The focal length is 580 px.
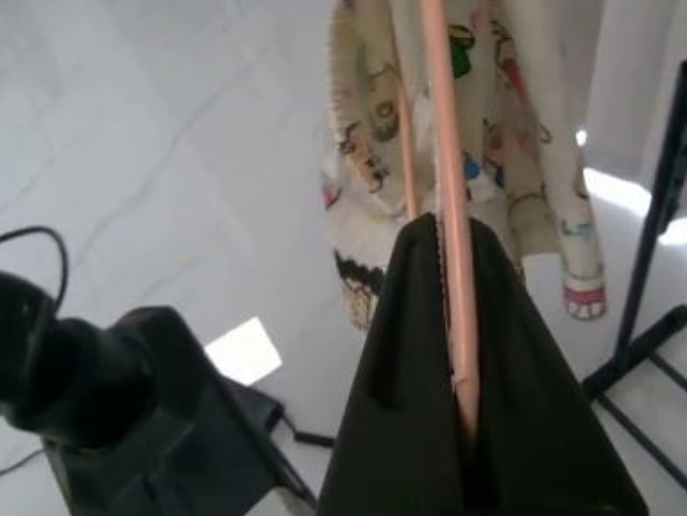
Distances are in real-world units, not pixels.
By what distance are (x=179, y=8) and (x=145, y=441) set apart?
6.777ft

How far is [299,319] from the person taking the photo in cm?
132.1

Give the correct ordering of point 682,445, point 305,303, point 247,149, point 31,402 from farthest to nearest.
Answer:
1. point 247,149
2. point 305,303
3. point 682,445
4. point 31,402

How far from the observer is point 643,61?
107.7 centimetres

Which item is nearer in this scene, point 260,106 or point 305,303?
point 305,303

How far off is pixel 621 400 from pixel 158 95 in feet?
5.34

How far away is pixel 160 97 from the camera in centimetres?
191.3

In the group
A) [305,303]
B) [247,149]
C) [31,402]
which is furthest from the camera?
[247,149]

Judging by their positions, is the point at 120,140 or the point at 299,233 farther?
the point at 120,140

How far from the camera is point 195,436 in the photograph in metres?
0.44

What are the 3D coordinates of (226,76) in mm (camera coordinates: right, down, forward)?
(-368, -579, 1859)

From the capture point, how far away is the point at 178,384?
18.17 inches

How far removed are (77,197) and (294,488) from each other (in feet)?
5.29

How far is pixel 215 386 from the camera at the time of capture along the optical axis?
45.8 cm

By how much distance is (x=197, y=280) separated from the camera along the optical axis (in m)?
1.48

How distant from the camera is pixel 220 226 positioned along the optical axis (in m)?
1.54

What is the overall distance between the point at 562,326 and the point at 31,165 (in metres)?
1.72

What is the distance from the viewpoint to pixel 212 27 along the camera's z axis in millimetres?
2029

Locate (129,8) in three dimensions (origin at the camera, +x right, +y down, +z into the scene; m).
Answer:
(-0.820, -0.965, 2.271)

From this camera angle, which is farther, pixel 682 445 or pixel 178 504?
pixel 682 445

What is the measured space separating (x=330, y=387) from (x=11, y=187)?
4.400 ft

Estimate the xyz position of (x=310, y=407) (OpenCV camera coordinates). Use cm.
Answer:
(-6.5, 30.6, 121.1)

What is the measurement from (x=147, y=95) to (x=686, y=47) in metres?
1.59
